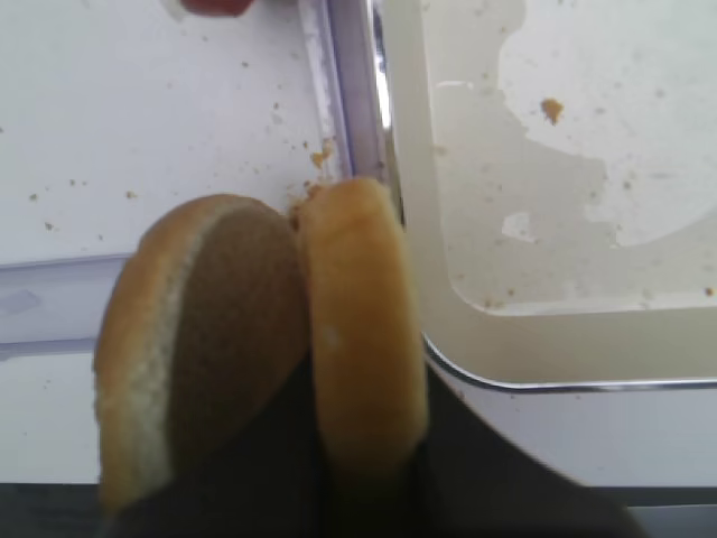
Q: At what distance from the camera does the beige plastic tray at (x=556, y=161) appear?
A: around 0.152 m
